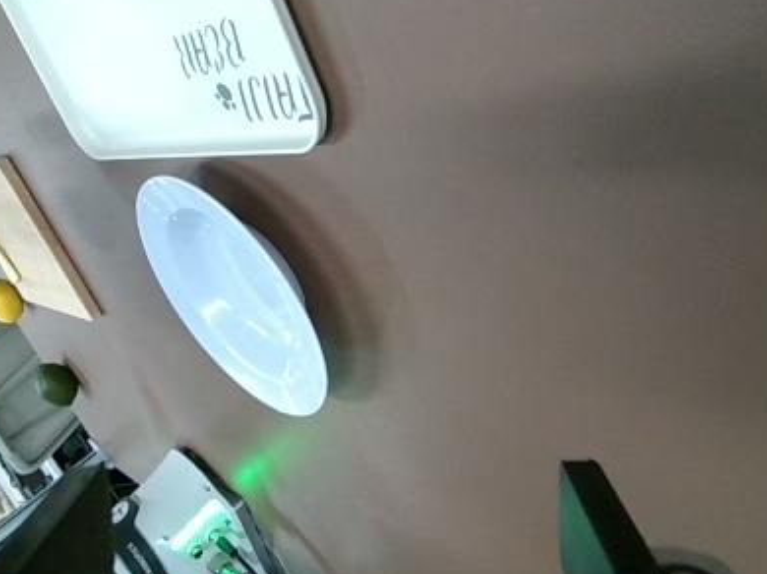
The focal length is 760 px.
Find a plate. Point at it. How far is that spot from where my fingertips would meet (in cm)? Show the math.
Where the fingertips would meet: pixel (338, 473), depth ≈ 16.4 cm
Plate: pixel (231, 291), depth ≈ 63.6 cm
Forward = object depth − fingertip depth = 63.6 − 16.4 = 47.2 cm
Right of the fingertips ≈ -12.1 cm
Down from the fingertips ≈ 2.0 cm
Total distance = √(forward² + right² + down²) = √(47.2² + (-12.1)² + 2.0²) = 48.8 cm
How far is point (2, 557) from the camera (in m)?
0.115
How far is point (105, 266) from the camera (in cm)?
88.4
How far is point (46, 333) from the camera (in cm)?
134.5
